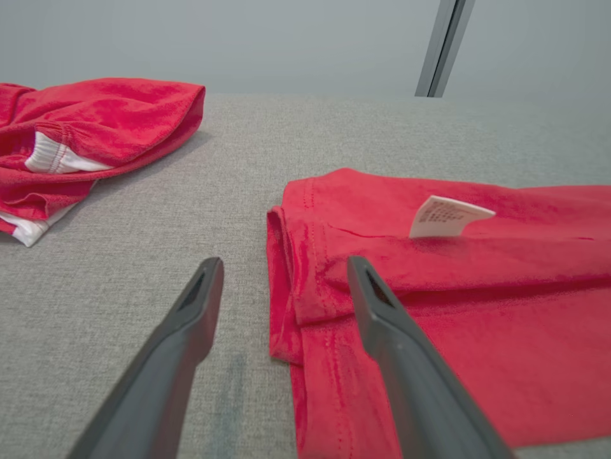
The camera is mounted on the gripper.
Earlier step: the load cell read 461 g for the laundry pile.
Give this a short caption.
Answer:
Gripper above red fabric items
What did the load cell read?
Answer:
It read 461 g.
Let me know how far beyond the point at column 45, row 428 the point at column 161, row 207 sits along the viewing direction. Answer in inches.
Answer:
3.5 inches.
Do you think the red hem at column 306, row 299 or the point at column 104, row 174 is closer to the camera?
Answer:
The red hem at column 306, row 299.
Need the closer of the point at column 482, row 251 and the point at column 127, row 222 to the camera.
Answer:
The point at column 482, row 251.
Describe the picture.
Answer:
Two dark gripper fingers reach over a grey surface with a folded red cloth bearing a white tag and, to the left, a crumpled red and white cloth.
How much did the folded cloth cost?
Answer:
I can't tell its price from the photo.
